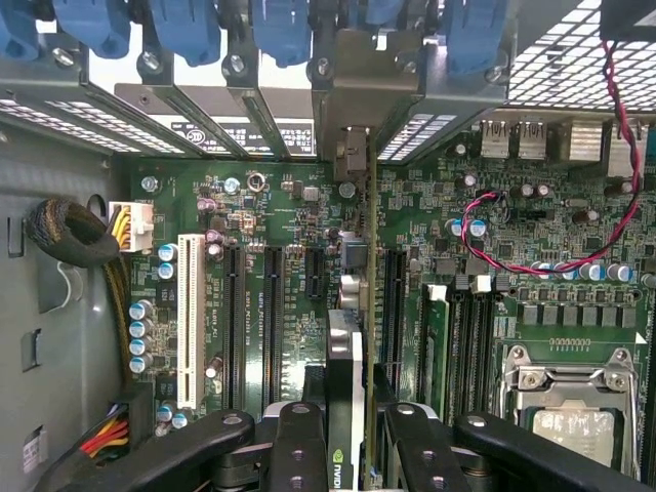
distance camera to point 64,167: 17 centimeters
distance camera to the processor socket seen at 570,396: 21 centimeters
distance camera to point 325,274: 21 centimeters
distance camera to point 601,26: 8 centimeters
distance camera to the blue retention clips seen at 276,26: 8 centimeters
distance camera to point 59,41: 9 centimeters
